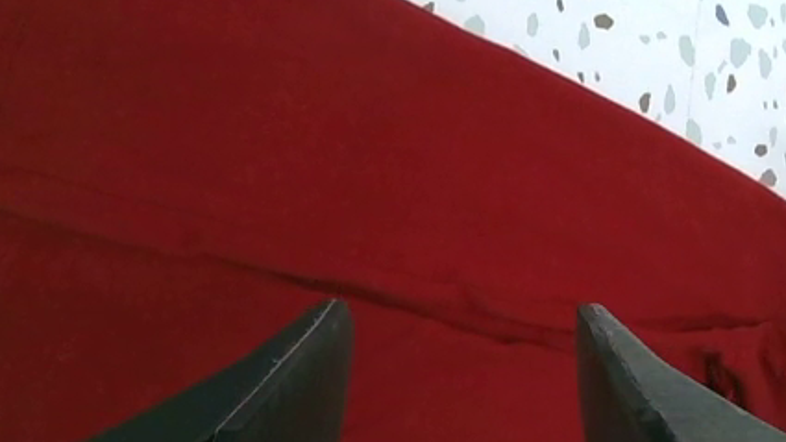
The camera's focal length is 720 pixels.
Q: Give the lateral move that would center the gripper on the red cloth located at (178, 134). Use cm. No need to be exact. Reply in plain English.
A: The left/right displacement of the red cloth located at (178, 134) relative to the tool tip is 10 centimetres left.
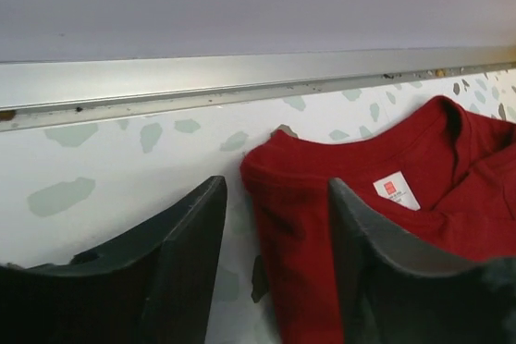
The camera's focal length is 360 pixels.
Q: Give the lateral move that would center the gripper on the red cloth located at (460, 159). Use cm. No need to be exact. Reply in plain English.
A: The left/right displacement of the red cloth located at (460, 159) relative to the tool tip is 13 centimetres right.
